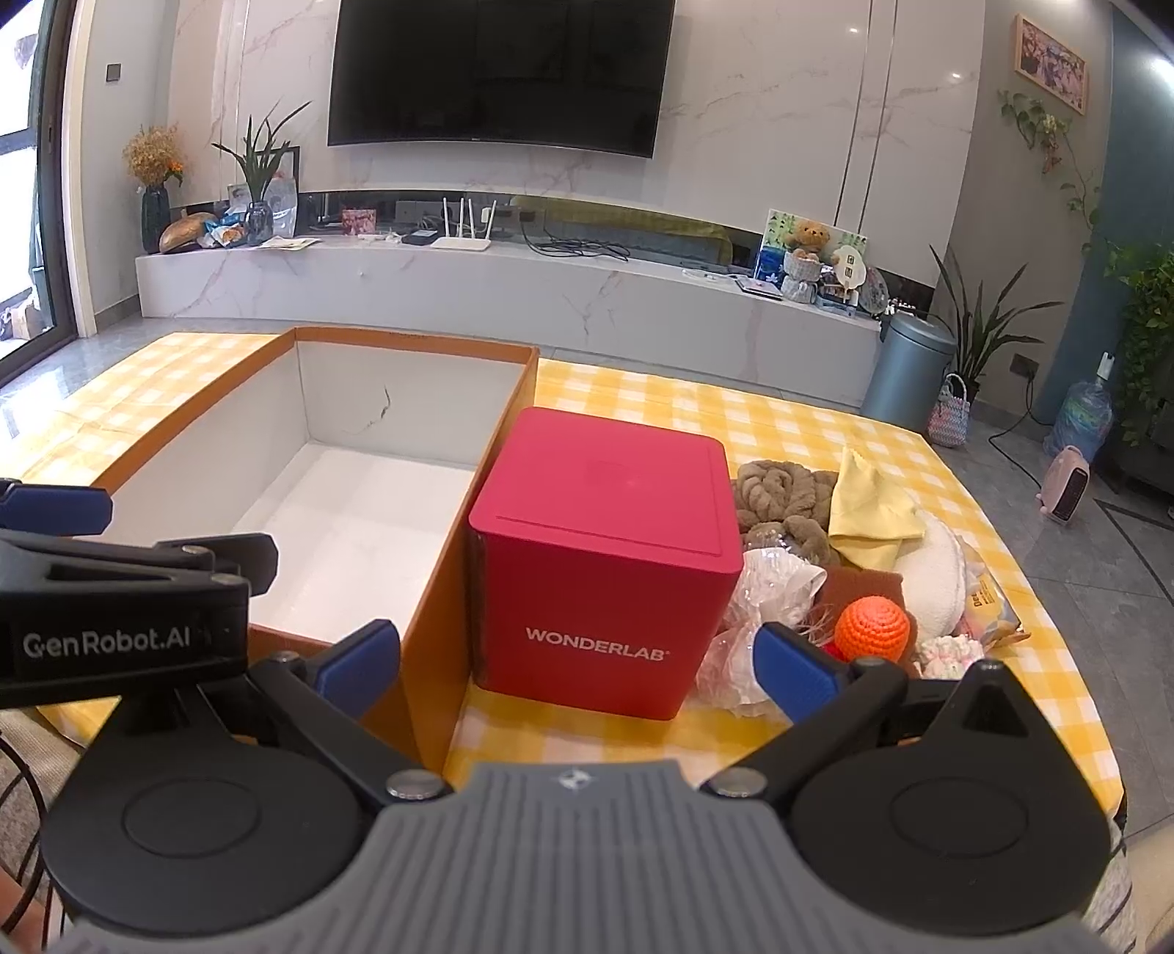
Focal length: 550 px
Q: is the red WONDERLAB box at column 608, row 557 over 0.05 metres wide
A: Yes
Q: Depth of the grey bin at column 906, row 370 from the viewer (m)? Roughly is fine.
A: 1.44
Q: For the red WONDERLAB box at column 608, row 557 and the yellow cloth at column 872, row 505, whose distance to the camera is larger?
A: yellow cloth
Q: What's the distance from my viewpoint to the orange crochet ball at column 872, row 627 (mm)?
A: 242
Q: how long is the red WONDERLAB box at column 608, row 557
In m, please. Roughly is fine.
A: 0.16
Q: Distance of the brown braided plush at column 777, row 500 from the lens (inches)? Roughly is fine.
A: 15
